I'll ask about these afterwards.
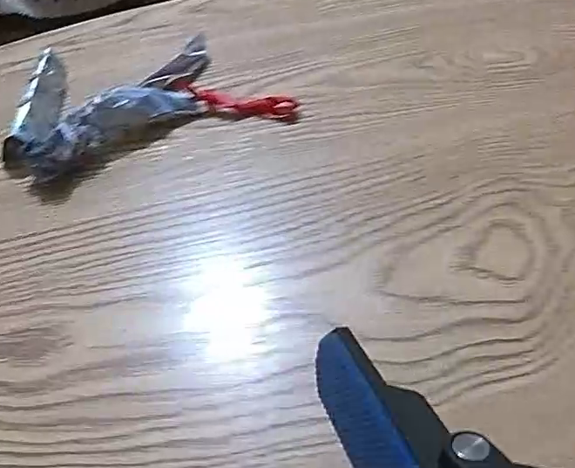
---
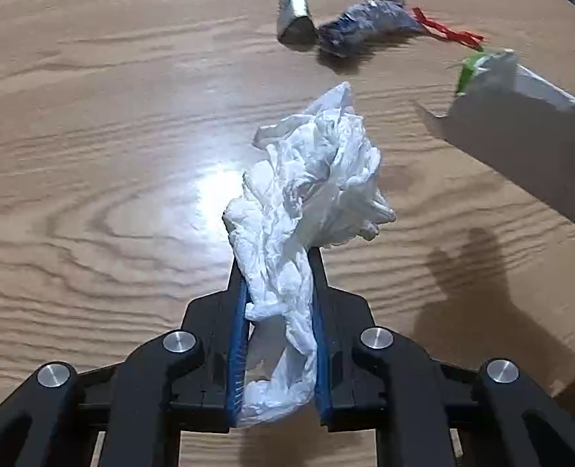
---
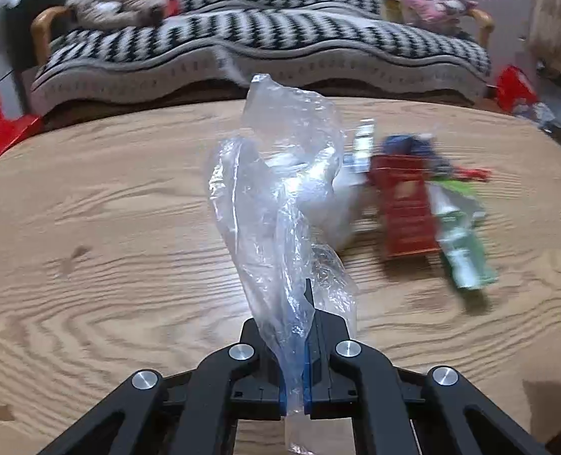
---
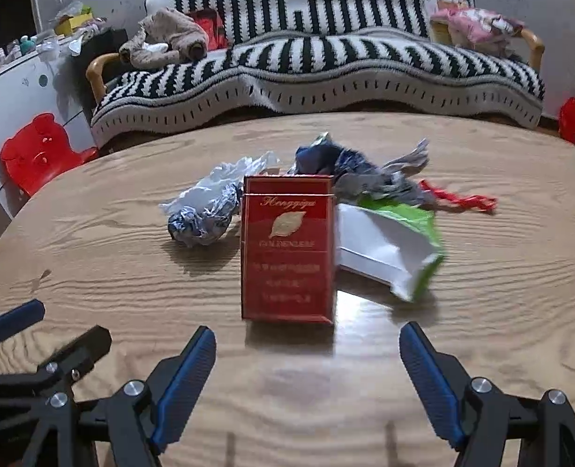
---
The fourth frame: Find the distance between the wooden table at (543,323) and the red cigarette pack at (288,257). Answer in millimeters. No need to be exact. about 190 mm
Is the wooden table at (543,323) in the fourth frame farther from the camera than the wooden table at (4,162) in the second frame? no
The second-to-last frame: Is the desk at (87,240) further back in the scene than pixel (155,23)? no
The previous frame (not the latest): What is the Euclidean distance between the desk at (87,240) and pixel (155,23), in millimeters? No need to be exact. about 870 mm
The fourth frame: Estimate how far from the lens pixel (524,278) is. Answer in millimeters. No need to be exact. about 166 mm
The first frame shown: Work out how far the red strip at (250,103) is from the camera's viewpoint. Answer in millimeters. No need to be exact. about 364 mm
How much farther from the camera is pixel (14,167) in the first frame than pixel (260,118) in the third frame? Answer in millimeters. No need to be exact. 188 mm
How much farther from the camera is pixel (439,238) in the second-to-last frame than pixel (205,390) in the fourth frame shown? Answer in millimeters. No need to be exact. 99 mm
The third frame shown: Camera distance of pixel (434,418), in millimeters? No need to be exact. about 54 mm
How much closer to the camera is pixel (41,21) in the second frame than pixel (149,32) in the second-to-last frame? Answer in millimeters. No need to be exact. 425 mm
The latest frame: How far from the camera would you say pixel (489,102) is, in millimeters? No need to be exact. about 676 mm
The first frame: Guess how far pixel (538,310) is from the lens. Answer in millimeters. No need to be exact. about 255 mm
